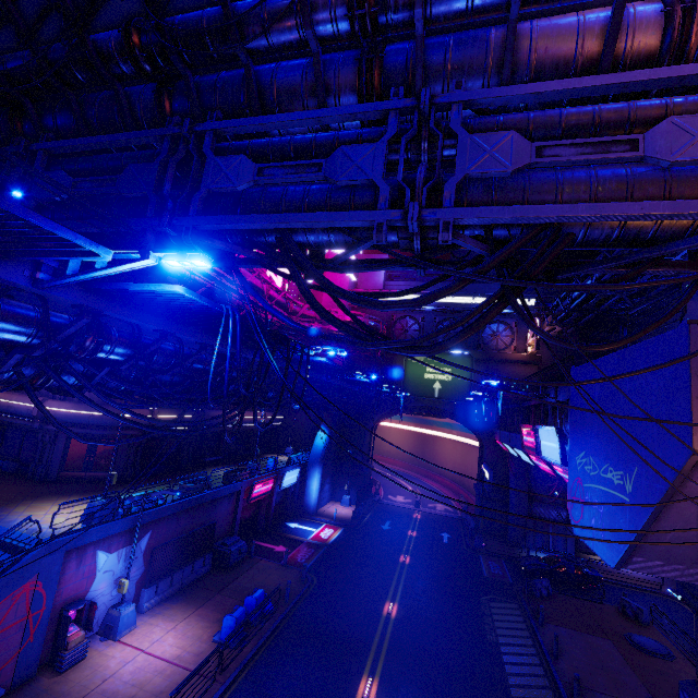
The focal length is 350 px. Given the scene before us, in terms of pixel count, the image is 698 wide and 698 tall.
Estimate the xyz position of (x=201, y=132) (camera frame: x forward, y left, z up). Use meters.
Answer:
(7.44, 3.15, 4.62)

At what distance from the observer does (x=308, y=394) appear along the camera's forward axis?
20984 millimetres

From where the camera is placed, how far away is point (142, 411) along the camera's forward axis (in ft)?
73.6

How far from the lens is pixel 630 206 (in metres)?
4.93

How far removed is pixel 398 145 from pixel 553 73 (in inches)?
111

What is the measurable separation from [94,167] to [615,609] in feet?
115

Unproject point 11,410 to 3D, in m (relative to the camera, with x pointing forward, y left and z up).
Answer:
(21.00, 20.31, -3.71)

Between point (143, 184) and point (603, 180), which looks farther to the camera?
point (143, 184)

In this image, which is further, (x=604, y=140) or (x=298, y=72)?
(x=298, y=72)

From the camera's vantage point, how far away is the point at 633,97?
6.06 metres

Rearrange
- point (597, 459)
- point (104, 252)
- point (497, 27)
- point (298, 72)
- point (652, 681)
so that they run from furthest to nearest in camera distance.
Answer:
point (652, 681) > point (597, 459) > point (298, 72) > point (497, 27) > point (104, 252)

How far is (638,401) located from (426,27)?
9782 millimetres

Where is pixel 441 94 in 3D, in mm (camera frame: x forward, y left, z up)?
(6055, -1599, 4418)

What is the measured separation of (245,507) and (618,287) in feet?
92.2

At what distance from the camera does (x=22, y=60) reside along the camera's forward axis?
8242mm

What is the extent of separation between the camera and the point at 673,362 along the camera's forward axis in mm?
5348

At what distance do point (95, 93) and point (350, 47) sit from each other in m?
6.74

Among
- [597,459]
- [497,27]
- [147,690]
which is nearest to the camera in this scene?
[497,27]

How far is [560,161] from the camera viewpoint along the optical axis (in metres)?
5.45

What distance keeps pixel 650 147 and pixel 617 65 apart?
191 centimetres

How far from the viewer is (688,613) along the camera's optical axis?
24.0 meters

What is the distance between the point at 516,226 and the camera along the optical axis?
6.05 metres
